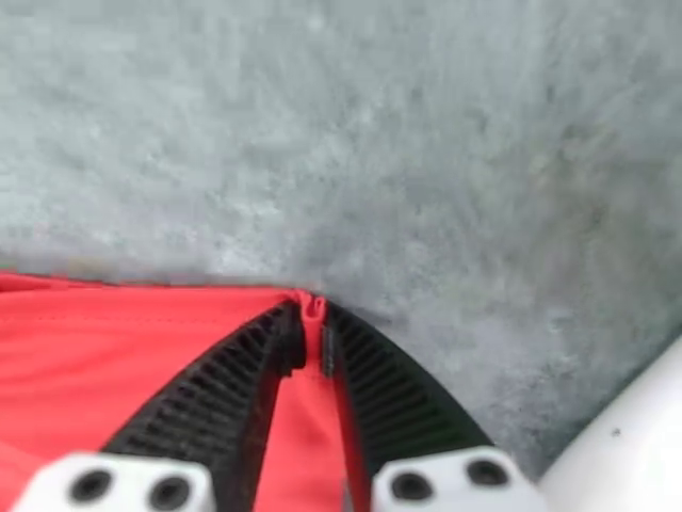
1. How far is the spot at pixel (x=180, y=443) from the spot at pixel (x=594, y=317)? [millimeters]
It comes to 100 millimetres.
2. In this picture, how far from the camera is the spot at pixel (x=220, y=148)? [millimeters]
The depth is 107 millimetres.
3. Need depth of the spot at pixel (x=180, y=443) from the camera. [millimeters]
I'd say 84 millimetres.
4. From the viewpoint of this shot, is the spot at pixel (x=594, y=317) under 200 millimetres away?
Yes
